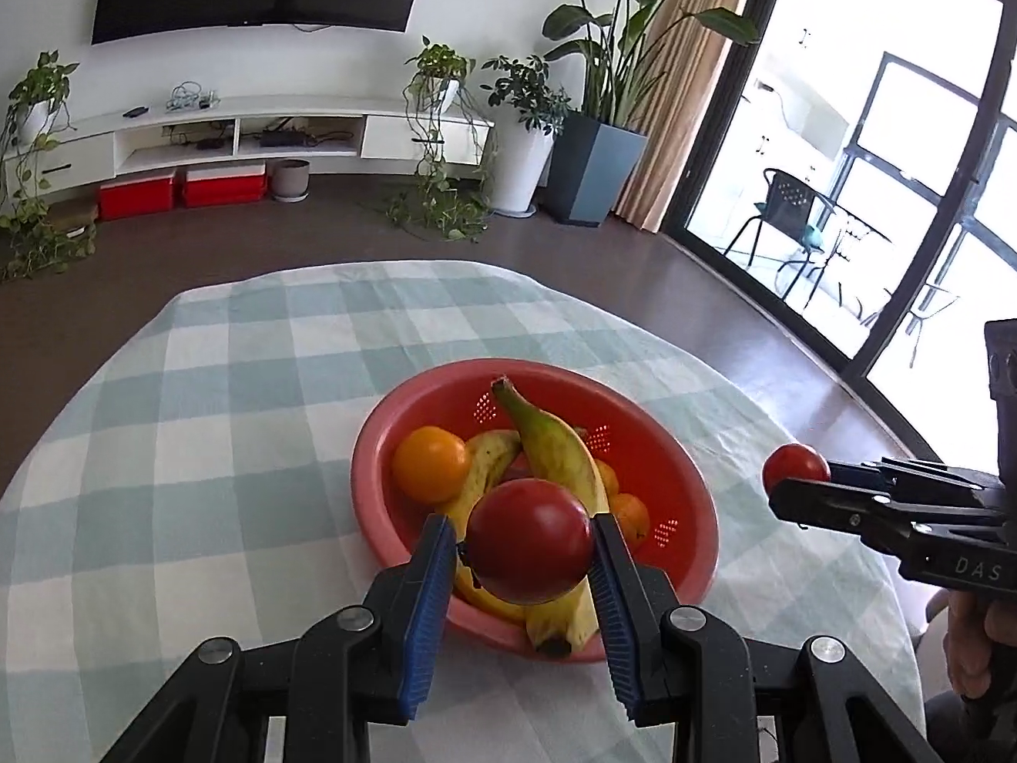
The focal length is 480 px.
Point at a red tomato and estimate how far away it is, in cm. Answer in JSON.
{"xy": [527, 534], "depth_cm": 10.2}
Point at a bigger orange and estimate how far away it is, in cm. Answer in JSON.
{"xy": [428, 461], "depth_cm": 22.9}
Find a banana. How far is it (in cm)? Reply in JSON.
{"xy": [557, 628], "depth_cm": 14.8}
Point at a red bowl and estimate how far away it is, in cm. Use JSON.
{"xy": [450, 395], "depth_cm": 28.4}
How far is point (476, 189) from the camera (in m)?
2.004
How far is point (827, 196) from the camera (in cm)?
258.1
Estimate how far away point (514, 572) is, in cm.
10.2
